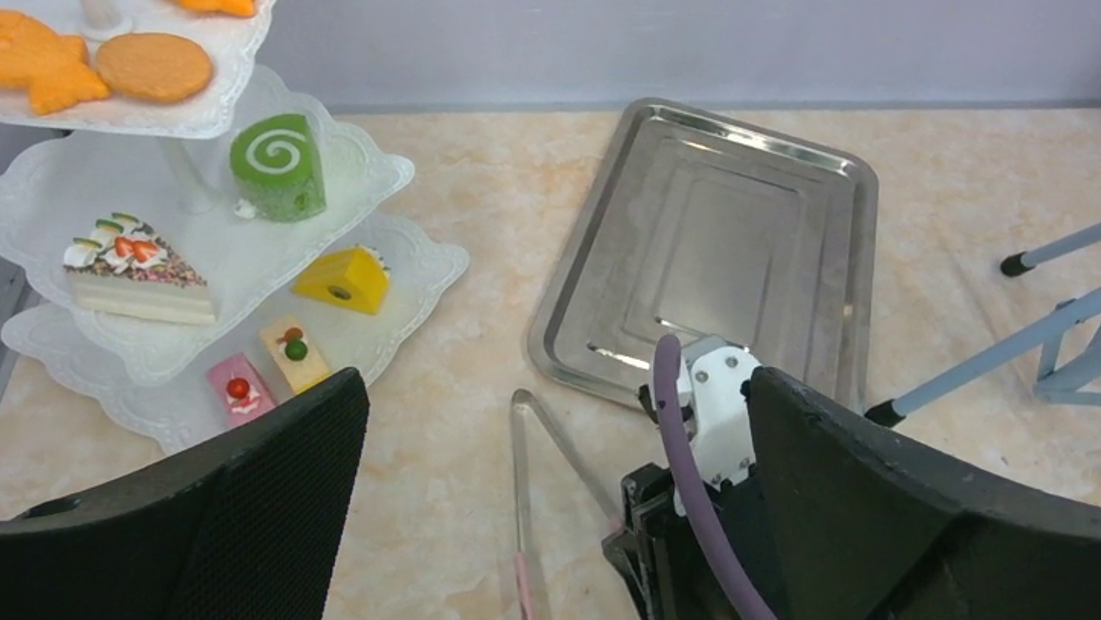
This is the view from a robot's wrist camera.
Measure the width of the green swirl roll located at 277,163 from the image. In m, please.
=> 0.048 m
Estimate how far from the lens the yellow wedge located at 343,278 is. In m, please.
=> 0.485 m
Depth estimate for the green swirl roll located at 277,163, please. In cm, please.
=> 38.0 cm
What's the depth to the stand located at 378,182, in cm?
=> 41.3 cm
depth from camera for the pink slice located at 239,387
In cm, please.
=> 42.5 cm
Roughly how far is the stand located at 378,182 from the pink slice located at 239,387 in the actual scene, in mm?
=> 161 mm
